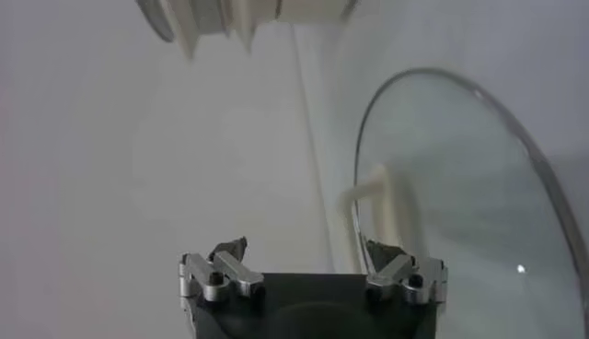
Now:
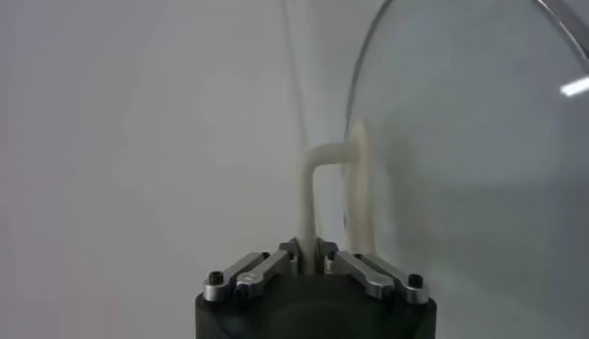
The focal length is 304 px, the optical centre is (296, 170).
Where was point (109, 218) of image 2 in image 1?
[138, 247]
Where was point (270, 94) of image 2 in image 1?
[280, 130]
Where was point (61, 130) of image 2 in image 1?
[94, 168]
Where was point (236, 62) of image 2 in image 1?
[250, 102]
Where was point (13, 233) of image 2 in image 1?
[52, 263]
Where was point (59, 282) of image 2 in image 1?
[93, 307]
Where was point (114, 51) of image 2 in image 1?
[141, 96]
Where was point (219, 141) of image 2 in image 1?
[236, 174]
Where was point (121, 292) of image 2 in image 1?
[150, 315]
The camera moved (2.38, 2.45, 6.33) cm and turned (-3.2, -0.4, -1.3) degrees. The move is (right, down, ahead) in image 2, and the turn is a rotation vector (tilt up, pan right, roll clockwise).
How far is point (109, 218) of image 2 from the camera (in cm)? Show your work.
Same point in image 1: (138, 247)
Lens distortion: small
Corrected for the turn = (138, 247) rotated by (3.2, 0.4, 1.3) degrees = (141, 225)
Shift in x = 141 - 109 = 32 px
Pixels from centre = 141 - 296 = -155 px
Depth = (focal length × move right - pixels from centre × move ahead) / shift = (304 × 2.38 - (-155) × 6.33) / 32 = (723.52 - (-981.15)) / 32 = 1704.67 / 32 = 53.3 cm
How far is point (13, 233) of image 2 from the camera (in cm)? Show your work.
Same point in image 1: (52, 263)
Lens distortion: small
Corrected for the turn = (52, 263) rotated by (3.2, 0.4, 1.3) degrees = (57, 239)
Shift in x = 57 - 13 = 44 px
Pixels from centre = 57 - 296 = -239 px
Depth = (focal length × move right - pixels from centre × move ahead) / shift = (304 × 2.38 - (-239) × 6.33) / 44 = (723.52 - (-1512.87)) / 44 = 2236.39 / 44 = 50.8 cm
